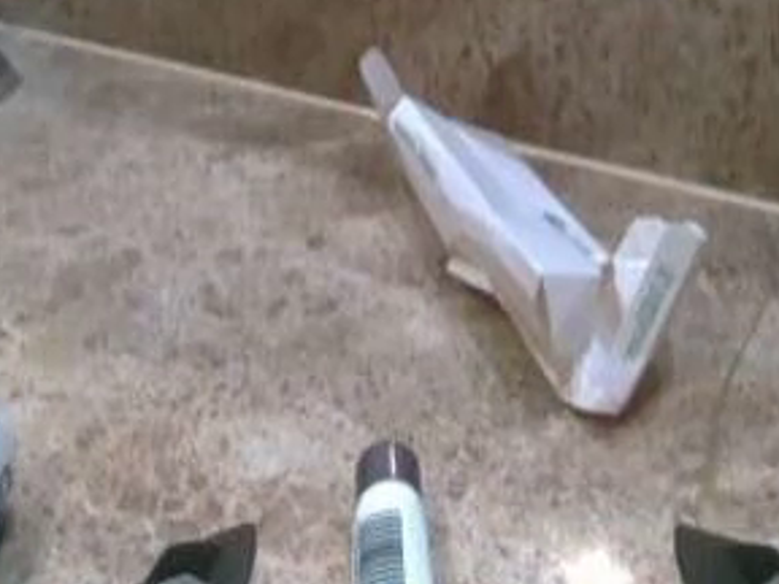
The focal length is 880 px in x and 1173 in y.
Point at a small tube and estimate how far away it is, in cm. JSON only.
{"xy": [390, 550], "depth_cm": 24.5}
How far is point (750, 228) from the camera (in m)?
0.38
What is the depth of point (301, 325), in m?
0.35
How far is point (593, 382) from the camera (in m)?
0.30
